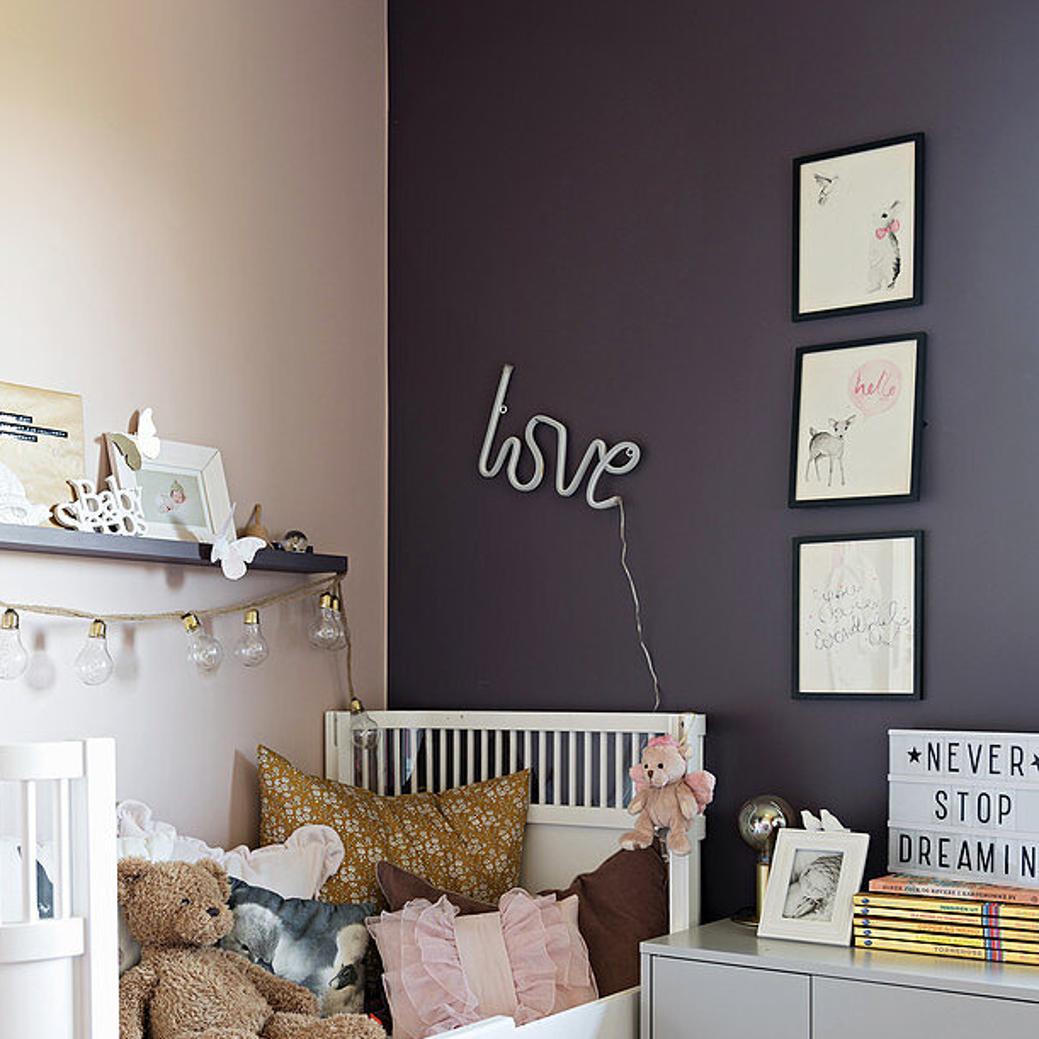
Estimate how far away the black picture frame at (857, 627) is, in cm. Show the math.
Opposite edges: (857, 537), (857, 699)
Real span ≈ 29.1 cm
Apparent span = 699 - 537 = 162 px
Focal length ≈ 1470 px
Distance = focal length * real span / apparent span = 1470 * 29.1 / 162 = 264.1 cm
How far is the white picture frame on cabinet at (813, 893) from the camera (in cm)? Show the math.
Opposite edges: (836, 825), (811, 944)
Real span ≈ 20.8 cm
Apparent span = sqrt((836 - 811)^2 + (944 - 825)^2) = 122 px
Distance = focal length * real span / apparent span = 1470 * 20.8 / 122 = 250.6 cm
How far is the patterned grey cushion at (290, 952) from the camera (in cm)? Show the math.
Opposite edges: (222, 945), (370, 945)
Real span ≈ 24.9 cm
Apparent span = 370 - 222 = 148 px
Distance = focal length * real span / apparent span = 1470 * 24.9 / 148 = 247.3 cm
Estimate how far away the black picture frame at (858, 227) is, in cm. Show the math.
Opposite edges: (858, 146), (858, 313)
Real span ≈ 30.3 cm
Apparent span = 313 - 146 = 167 px
Distance = focal length * real span / apparent span = 1470 * 30.3 / 167 = 266.7 cm
